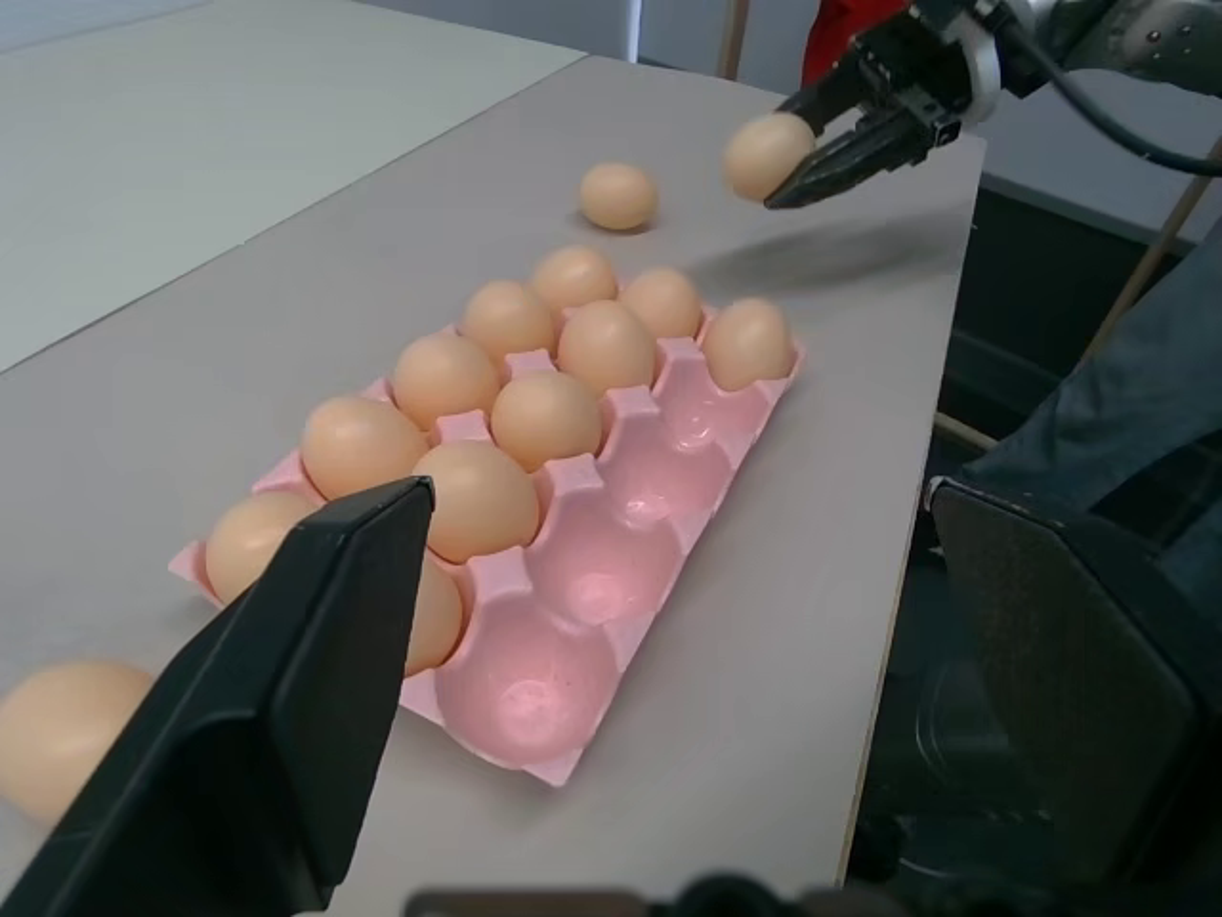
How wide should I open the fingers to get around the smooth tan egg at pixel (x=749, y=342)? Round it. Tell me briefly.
I'd estimate 4 centimeters.
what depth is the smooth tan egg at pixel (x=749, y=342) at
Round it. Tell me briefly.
About 31 centimeters.
